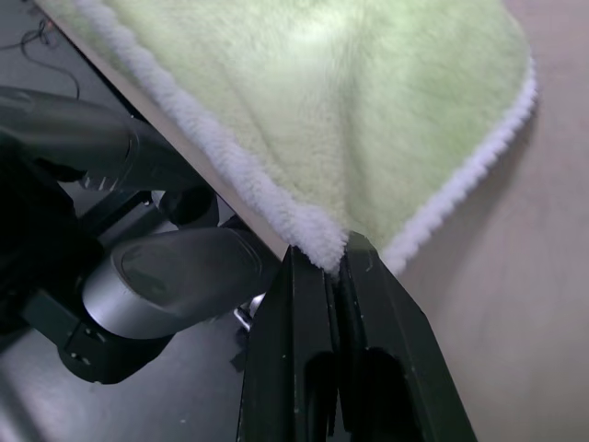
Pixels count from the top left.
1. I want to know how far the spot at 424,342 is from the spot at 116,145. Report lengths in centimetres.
47.3 cm.
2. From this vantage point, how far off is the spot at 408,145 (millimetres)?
116 mm.
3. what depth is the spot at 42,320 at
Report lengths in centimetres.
33.0 cm.
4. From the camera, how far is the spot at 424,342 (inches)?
2.5 in.
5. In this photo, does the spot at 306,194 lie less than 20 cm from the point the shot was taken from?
Yes.
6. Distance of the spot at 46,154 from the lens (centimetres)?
38.8 cm.
